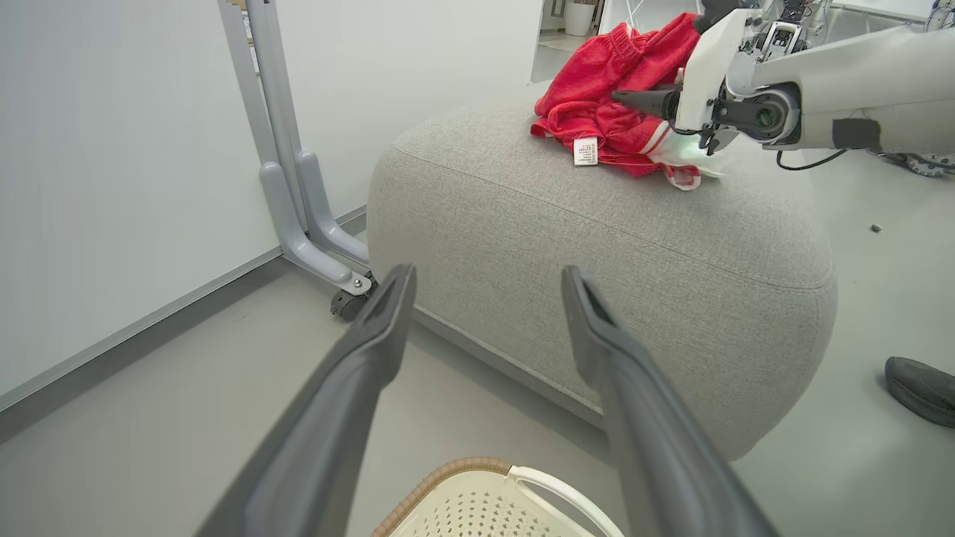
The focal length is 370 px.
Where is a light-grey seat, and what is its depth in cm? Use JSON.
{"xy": [597, 245], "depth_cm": 38.2}
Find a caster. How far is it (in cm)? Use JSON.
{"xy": [346, 306], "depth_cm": 68.6}
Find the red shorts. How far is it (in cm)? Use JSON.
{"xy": [597, 90], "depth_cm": 41.2}
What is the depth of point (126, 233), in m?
0.49
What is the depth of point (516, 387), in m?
0.63
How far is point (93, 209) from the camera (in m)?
0.45
